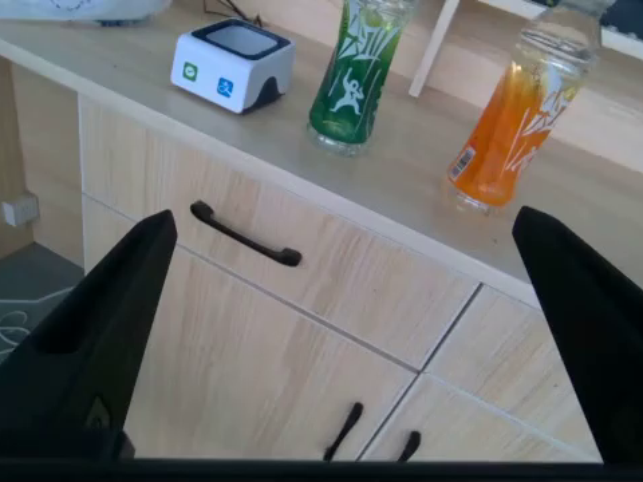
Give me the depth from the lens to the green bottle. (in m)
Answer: 0.383 m.
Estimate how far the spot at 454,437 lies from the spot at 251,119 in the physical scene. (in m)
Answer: 0.414 m.
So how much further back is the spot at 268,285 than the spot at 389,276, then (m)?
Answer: 0.073 m.
